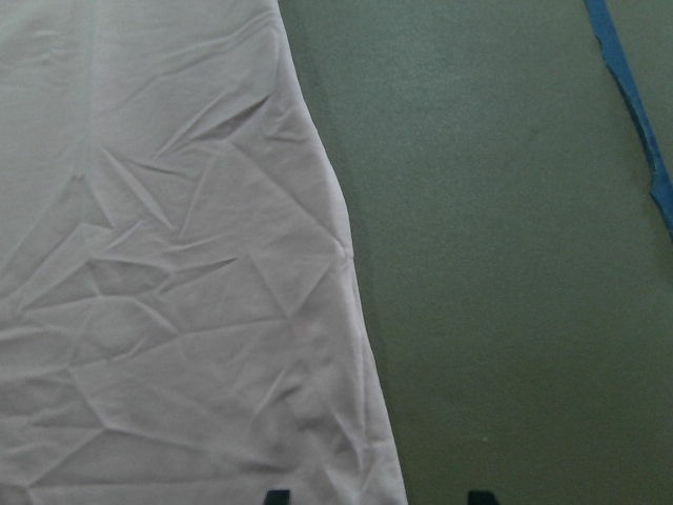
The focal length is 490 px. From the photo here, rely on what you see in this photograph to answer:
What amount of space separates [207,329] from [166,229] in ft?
0.156

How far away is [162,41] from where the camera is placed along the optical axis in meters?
0.239

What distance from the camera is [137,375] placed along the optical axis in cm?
18.3

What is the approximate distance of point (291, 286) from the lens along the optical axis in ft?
0.623

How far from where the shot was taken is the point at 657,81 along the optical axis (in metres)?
0.214

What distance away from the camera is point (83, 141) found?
0.721 ft

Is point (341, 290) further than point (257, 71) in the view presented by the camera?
No

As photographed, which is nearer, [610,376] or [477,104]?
[610,376]

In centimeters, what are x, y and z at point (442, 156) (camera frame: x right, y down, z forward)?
(4.5, -4.1, 20.8)

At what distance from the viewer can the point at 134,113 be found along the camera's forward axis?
0.225 m

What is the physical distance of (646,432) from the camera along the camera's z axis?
0.546 ft

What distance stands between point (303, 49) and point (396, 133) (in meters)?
0.064

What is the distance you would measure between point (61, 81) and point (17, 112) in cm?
2.5

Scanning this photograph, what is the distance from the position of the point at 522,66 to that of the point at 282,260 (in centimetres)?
14.0

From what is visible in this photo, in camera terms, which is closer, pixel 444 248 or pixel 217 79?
pixel 444 248

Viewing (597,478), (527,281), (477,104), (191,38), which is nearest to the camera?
(597,478)

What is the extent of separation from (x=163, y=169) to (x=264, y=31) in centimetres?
8.5

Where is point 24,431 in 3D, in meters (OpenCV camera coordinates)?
(-0.116, 0.067, 0.179)

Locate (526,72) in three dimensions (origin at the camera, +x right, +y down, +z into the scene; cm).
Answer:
(8.5, -8.1, 22.0)

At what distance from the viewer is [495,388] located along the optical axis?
0.573 ft

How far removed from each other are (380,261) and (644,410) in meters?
0.107

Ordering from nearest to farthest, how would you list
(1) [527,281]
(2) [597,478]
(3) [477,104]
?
(2) [597,478] < (1) [527,281] < (3) [477,104]

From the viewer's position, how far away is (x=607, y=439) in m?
0.167
